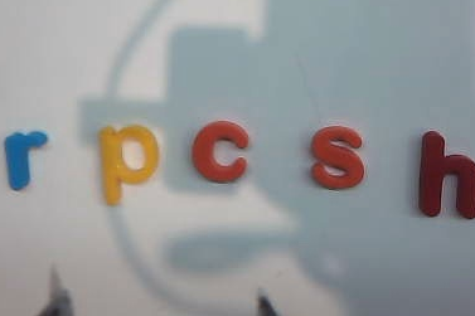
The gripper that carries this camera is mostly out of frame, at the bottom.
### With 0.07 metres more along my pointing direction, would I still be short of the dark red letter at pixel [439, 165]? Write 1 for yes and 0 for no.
1

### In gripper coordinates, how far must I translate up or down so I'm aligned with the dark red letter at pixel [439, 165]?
For the arm to point straight at the dark red letter at pixel [439, 165], its up/down shift in gripper coordinates is 0.056 metres down.

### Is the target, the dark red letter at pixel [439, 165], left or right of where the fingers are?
It's right for the dark red letter at pixel [439, 165].

